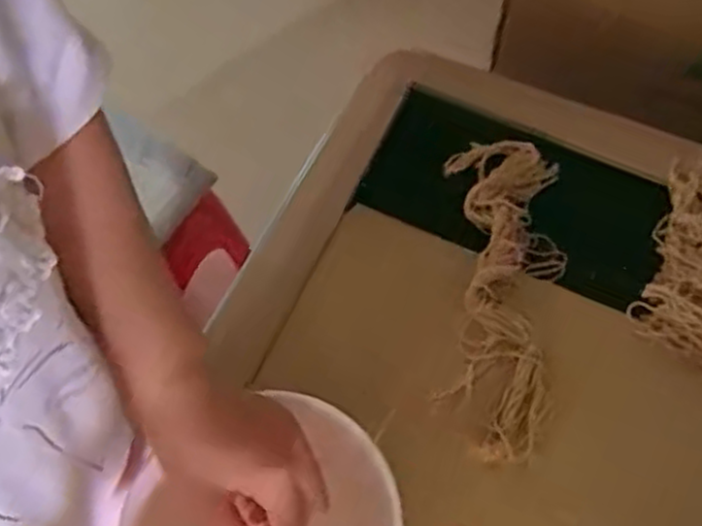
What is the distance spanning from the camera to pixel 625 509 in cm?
59.0

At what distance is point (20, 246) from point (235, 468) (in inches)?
6.56

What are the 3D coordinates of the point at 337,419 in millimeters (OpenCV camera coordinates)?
(-8, 95, 455)

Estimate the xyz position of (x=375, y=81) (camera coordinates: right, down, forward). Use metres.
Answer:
(0.026, -0.191, 0.782)

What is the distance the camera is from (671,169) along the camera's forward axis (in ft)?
2.159

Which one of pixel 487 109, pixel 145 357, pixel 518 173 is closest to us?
pixel 145 357

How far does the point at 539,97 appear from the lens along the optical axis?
0.726 meters

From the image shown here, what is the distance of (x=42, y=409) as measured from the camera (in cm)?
33.6

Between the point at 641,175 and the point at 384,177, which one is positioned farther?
the point at 384,177

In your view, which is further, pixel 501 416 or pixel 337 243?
pixel 337 243

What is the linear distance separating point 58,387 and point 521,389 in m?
0.362

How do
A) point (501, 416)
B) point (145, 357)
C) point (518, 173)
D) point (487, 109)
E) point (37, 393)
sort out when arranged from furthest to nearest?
point (487, 109) → point (518, 173) → point (501, 416) → point (145, 357) → point (37, 393)

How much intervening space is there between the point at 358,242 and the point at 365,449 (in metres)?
0.262

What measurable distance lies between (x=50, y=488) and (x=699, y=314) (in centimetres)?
45.8

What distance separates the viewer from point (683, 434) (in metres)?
0.587

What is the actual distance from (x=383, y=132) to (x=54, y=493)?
1.728 ft

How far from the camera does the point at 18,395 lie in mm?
315

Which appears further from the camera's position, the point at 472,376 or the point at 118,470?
the point at 472,376

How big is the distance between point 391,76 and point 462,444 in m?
0.400

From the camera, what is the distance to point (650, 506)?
586 mm

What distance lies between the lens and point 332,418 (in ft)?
1.498

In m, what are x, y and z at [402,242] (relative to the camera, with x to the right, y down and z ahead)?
(0.046, -0.019, 0.661)

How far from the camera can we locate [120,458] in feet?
1.476
